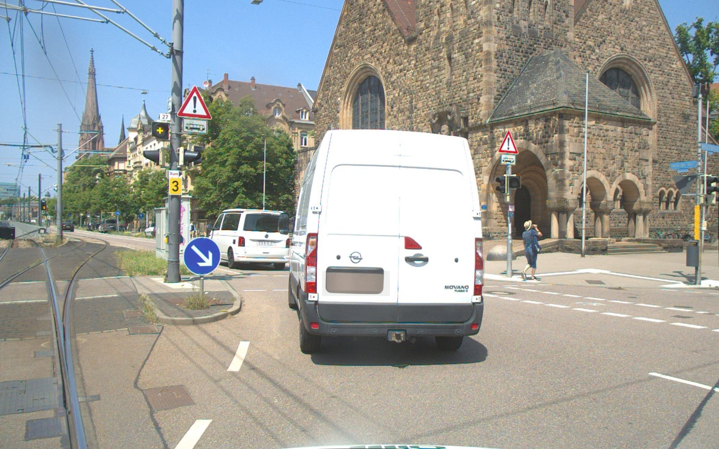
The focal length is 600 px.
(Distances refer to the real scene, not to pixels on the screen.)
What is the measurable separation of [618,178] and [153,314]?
27951 millimetres

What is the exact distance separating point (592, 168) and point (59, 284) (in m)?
25.1

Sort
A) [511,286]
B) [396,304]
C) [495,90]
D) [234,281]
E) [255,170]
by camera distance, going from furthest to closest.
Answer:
[255,170] → [495,90] → [511,286] → [234,281] → [396,304]

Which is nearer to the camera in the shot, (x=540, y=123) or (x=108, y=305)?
(x=108, y=305)

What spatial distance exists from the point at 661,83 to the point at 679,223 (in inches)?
402

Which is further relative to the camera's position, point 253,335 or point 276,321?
point 276,321

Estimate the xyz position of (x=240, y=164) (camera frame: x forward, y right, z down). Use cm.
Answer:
(5303, -1096, -474)

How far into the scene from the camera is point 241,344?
7422 mm

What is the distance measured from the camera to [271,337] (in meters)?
8.05

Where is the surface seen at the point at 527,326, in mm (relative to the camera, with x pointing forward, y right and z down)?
(9354, 2499, 1566)

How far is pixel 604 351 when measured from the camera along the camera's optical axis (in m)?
7.48

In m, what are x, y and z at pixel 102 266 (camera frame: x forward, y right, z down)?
(19.07, -8.30, 1.38)

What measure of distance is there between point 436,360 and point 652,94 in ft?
145

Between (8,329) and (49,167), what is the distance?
130ft

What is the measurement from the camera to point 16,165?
48066 millimetres

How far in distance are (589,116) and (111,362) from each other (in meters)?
28.3

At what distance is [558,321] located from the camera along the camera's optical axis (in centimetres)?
991

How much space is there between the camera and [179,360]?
6540mm

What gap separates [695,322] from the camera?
10.1m

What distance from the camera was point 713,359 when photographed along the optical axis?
722cm

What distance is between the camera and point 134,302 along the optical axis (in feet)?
35.6

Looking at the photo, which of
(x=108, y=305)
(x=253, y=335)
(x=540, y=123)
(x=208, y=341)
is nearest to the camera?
(x=208, y=341)

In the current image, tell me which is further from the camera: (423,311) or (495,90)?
(495,90)
